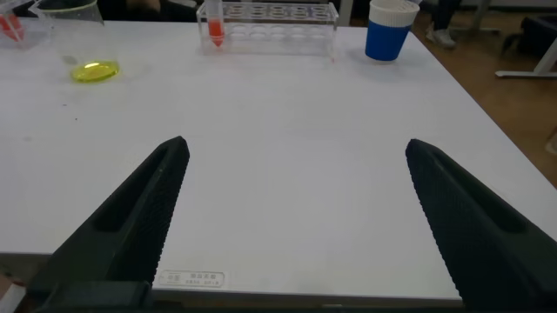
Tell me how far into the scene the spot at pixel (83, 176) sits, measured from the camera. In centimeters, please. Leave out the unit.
29.5
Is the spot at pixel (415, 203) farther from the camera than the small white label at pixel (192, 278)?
Yes
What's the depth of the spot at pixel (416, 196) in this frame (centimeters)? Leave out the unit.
28.5
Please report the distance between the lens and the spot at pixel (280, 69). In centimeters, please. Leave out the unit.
47.7
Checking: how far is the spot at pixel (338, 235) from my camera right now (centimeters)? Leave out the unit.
25.2
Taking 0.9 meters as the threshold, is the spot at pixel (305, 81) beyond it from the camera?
No
